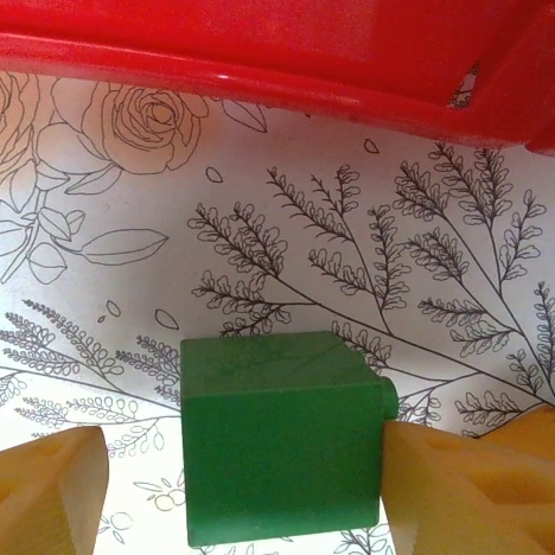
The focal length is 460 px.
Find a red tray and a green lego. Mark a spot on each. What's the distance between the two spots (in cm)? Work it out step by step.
Red tray: at (382, 56), depth: about 7.0 cm
Green lego: at (285, 413), depth: about 8.8 cm
Gap in the image plane: about 6.2 cm
Depth gap = 8.8 - 7.0 = 1.8 cm
Distance = sqrt(gap in the image plane^2 + depth gap^2) = sqrt(6.2^2 + 1.8^2) = 6.5 cm
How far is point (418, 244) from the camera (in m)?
0.114
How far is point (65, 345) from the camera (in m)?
0.115
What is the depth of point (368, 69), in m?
0.072
